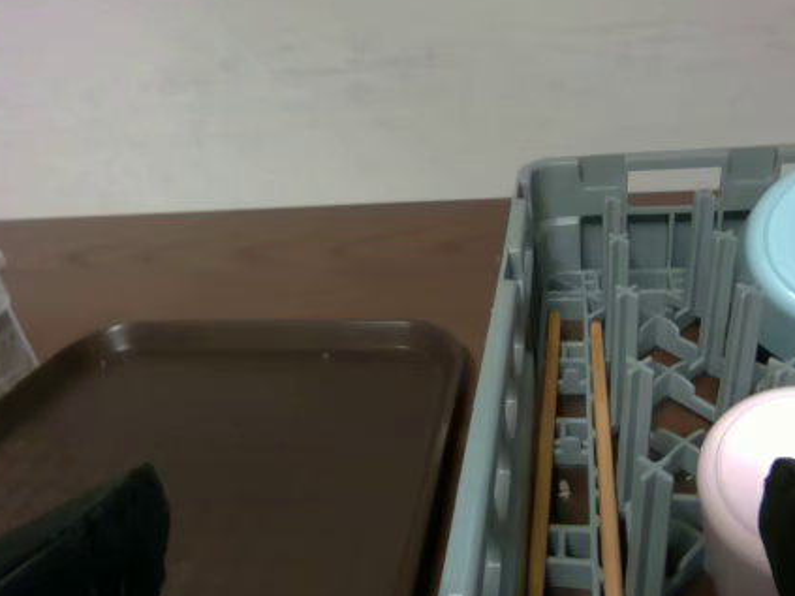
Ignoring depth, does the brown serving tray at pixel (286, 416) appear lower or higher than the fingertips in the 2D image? higher
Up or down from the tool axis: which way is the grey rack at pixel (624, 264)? down
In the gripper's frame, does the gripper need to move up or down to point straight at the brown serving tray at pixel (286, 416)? down
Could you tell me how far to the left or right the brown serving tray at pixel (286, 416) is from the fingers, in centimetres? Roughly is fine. 10 centimetres left
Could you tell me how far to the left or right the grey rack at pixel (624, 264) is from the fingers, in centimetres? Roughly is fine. 11 centimetres right
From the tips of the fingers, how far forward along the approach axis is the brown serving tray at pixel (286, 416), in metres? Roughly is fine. 0.23 metres
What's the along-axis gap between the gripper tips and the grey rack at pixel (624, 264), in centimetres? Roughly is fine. 28 centimetres
